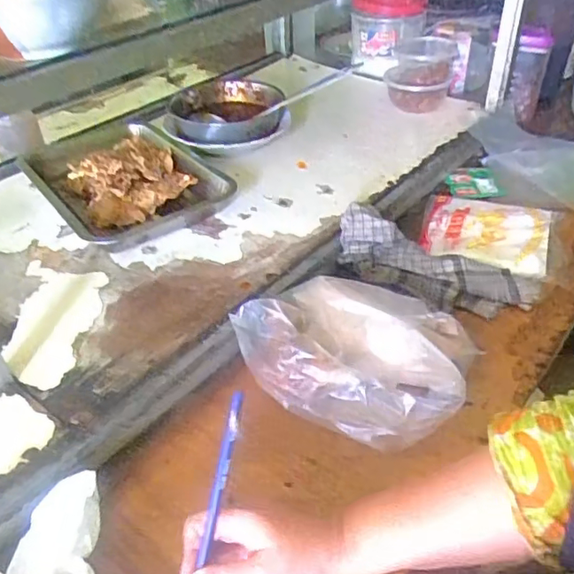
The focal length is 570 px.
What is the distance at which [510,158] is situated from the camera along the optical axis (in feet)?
2.890

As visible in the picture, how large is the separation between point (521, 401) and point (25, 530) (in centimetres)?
45.0

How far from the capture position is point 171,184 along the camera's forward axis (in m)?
0.760

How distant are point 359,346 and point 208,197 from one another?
0.302 meters

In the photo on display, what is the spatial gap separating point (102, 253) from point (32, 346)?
0.511 feet

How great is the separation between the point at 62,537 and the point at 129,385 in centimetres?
13.7

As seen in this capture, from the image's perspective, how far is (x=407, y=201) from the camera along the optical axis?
0.771 metres

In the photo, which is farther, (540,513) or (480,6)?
(480,6)

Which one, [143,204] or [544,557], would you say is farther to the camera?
[143,204]

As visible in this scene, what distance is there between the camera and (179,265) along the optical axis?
66.7cm

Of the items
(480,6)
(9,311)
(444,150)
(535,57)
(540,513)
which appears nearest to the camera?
(540,513)

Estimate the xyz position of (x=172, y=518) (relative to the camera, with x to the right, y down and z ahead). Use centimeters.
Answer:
(-9.7, 19.5, 48.0)

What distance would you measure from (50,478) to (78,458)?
25mm

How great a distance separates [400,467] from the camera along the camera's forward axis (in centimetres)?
50.1

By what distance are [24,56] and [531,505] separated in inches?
19.42

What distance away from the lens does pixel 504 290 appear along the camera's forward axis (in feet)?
2.125

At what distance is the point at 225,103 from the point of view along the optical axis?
944 mm

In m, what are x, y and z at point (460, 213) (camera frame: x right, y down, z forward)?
(0.233, -0.098, 0.766)

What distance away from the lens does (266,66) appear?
44.48 inches

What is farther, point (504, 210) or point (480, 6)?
point (480, 6)

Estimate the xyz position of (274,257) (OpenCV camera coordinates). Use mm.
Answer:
(-15, -35, 667)

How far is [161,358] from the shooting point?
552 mm

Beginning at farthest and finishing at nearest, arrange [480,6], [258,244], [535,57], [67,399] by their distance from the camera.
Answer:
1. [480,6]
2. [535,57]
3. [258,244]
4. [67,399]
